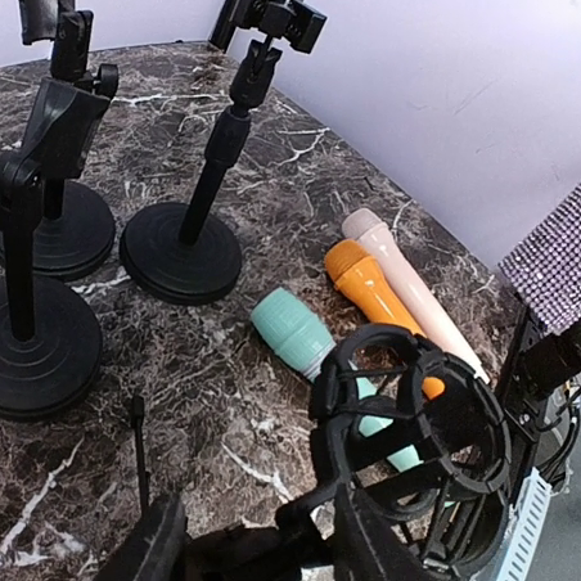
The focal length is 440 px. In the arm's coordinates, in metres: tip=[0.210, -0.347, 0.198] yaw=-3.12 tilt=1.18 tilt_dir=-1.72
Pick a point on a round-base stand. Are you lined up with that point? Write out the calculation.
Round-base stand: at (189, 275)
Where the gripper would land if it went straight down: (140, 561)
Error right in the picture ≈ 0.012 m
Error up in the picture ≈ 0.217 m
Picture right, in the arm's axes = (cos(yaw), sin(yaw)) = (cos(-3.12), sin(-3.12)) = (-1.000, -0.022)
Picture up, in the arm's axes = (-sin(yaw), cos(yaw)) = (0.022, -1.000)
Move = error right * picture right + error up * picture up = 0.012 * (-1.000, -0.022) + 0.217 * (0.022, -1.000) = (-0.007, -0.217) m
Goal = tip + move = (0.210, -0.347) + (-0.007, -0.217) = (0.203, -0.564) m
Length of the move = sqrt((-0.007)^2 + (-0.217)^2) = 0.217 m
Lined up (within 0.02 m)? 0.217 >= 0.02, so no
